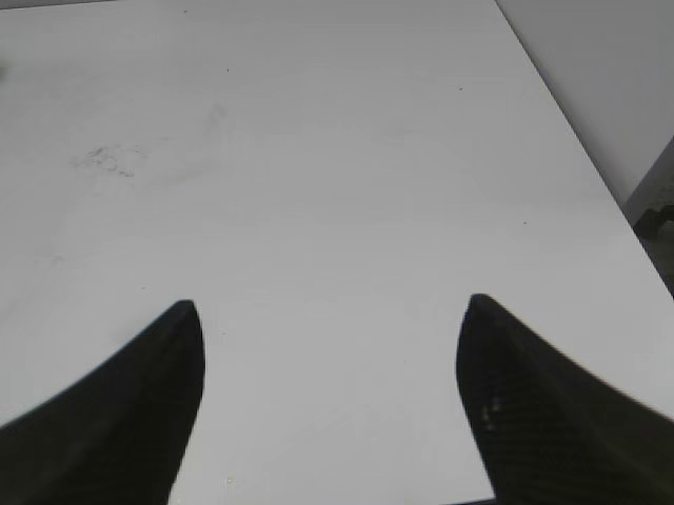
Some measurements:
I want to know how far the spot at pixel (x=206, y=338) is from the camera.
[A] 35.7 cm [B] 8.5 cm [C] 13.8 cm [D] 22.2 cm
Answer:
[A]
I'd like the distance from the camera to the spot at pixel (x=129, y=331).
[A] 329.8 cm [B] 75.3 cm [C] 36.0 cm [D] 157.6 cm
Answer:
[C]
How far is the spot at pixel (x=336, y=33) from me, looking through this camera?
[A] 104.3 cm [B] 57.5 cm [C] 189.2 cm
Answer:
[B]
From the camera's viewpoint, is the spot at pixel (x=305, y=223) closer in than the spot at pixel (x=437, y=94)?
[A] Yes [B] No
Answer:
[A]
